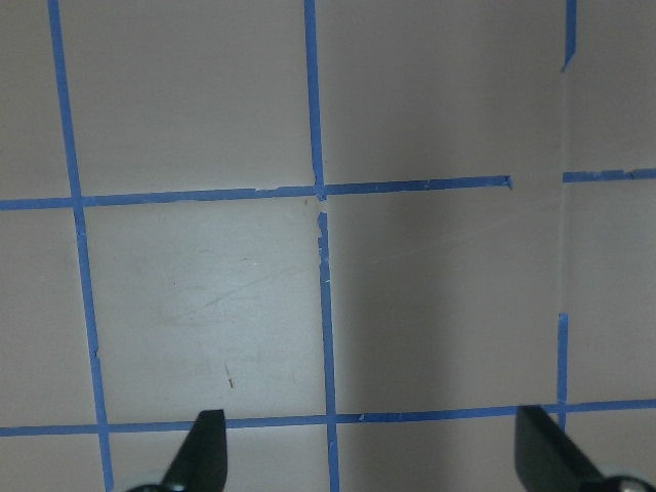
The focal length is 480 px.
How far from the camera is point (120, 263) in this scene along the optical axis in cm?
47.4

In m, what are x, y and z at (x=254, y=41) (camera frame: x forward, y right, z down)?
(0.444, -0.071, -0.193)

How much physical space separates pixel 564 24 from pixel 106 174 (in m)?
0.458

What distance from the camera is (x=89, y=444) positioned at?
1.643ft

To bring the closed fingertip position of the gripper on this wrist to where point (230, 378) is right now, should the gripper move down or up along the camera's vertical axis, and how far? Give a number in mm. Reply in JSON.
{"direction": "down", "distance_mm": 78}

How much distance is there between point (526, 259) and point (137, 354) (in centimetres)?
40.4

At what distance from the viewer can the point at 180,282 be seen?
47.6 centimetres

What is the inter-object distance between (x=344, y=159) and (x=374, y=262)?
10.6 centimetres

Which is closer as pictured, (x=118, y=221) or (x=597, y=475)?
(x=597, y=475)

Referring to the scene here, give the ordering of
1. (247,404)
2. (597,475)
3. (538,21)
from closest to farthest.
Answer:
(597,475)
(538,21)
(247,404)

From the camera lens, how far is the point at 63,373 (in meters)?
0.490

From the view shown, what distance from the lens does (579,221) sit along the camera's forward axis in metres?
0.467

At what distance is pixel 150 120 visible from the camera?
0.454 meters

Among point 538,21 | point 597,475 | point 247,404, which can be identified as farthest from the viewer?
point 247,404

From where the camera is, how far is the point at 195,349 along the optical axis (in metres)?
0.486

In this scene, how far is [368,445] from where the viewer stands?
50.0 cm

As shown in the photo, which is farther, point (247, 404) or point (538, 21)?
point (247, 404)

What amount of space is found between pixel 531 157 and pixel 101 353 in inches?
18.55

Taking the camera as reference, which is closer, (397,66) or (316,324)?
(397,66)

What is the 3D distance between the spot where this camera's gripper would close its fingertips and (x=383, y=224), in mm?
321

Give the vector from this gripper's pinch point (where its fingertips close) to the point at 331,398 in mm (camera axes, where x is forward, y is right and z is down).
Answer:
(333, -12, 98)

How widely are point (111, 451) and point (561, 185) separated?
53.5 centimetres

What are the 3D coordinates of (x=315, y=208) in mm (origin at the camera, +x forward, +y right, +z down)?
(466, -15, -39)

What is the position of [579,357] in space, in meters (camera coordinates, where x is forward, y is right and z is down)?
(0.486, 0.255, 0.112)

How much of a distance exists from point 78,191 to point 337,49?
285 millimetres

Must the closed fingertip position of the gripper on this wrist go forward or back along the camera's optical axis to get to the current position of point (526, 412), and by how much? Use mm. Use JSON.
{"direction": "back", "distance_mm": 23}

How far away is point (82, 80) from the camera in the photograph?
449mm
